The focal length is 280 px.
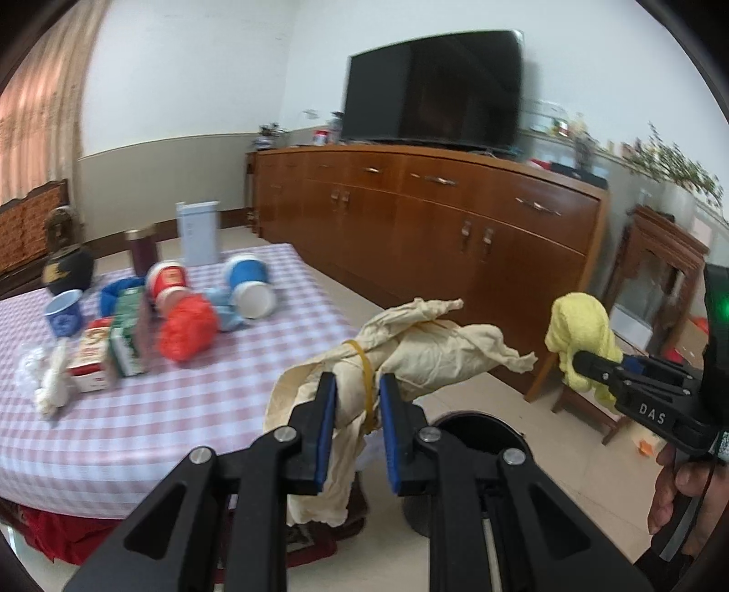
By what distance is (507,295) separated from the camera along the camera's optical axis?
0.852 meters

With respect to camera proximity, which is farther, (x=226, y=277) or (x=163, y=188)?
(x=163, y=188)

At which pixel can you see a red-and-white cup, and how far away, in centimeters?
(167, 278), 31.9 centimeters

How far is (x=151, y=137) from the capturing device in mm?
1615

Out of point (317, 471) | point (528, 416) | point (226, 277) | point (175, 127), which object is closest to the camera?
point (317, 471)

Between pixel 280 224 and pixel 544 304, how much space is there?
1.774m

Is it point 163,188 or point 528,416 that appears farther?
point 163,188

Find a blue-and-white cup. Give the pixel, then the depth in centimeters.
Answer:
(248, 285), 32.9 centimeters

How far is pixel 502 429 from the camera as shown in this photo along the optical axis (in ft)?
1.590

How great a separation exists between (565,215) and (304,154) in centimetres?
144.8

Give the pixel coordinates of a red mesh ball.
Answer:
(187,330)

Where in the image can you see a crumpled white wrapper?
(46, 383)

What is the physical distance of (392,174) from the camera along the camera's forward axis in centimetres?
107.6

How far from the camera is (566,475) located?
55.8 centimetres

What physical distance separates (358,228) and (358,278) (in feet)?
0.869

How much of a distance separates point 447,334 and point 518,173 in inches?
33.27

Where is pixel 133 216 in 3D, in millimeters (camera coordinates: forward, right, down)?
(1836, -2040, -863)

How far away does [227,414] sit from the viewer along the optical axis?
21.5cm

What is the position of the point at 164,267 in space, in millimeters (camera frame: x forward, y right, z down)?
(333, -278, -64)

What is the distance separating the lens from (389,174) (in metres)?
1.084

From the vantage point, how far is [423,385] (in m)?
0.139

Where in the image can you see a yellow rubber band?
(366, 364)

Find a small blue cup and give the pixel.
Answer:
(64, 314)
